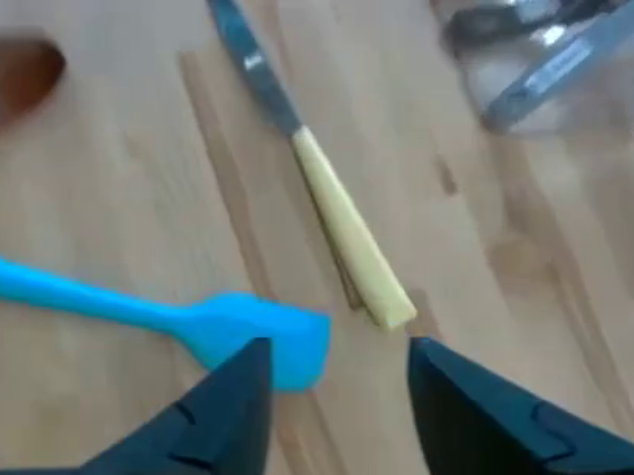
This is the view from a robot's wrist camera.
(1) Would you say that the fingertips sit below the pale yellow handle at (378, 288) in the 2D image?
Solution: yes
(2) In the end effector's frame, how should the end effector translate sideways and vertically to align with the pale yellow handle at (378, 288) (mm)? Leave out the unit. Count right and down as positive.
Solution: (26, 36)
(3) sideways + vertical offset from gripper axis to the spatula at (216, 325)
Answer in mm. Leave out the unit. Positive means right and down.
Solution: (-49, 44)
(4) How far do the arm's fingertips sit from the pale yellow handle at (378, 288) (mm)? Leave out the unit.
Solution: 142
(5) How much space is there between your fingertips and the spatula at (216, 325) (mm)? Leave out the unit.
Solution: 128
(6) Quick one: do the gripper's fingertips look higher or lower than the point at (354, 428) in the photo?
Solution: higher
